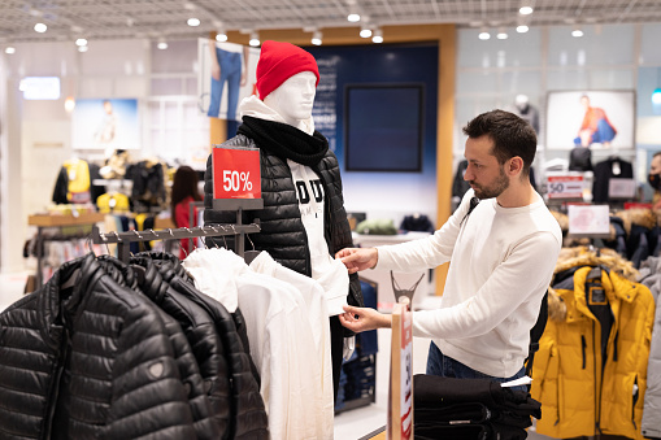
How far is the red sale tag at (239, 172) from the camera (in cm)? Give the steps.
Endpoints: (236, 146), (236, 198)
True span: about 15.0 cm
Span in the image = 198 - 146 = 52 px
Focal length: about 680 px
Distance from the camera = focal length * true span / span in the image = 680 * 15.0 / 52 = 196.2 cm
